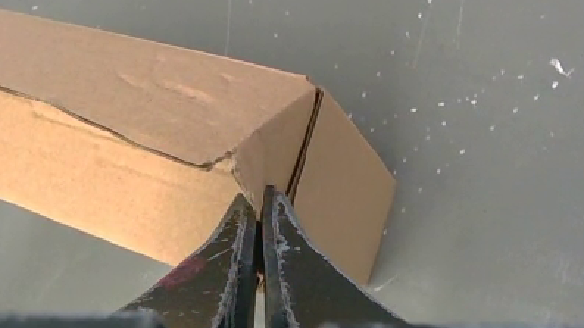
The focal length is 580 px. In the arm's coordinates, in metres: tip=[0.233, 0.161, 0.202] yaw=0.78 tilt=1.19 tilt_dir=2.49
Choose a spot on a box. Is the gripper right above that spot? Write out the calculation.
Box: pixel (124, 138)
Going straight down, the gripper lands at: (348, 243)
Offset right in the picture ≈ -0.036 m
Offset up in the picture ≈ 0.017 m
Picture right, in the arm's axes = (cos(yaw), sin(yaw)) = (cos(0.78), sin(0.78)) = (0.711, 0.703)
Picture up, in the arm's axes = (-sin(yaw), cos(yaw)) = (-0.703, 0.711)
Move = offset right · picture right + offset up · picture up = -0.036 · (0.711, 0.703) + 0.017 · (-0.703, 0.711) = (-0.038, -0.013) m
New position = tip + move = (0.233, 0.161) + (-0.038, -0.013) = (0.195, 0.148) m
Length of the move = √((-0.038)² + (-0.013)²) = 0.040 m
Lined up (within 0.02 m)? 0.040 ≥ 0.02, so no
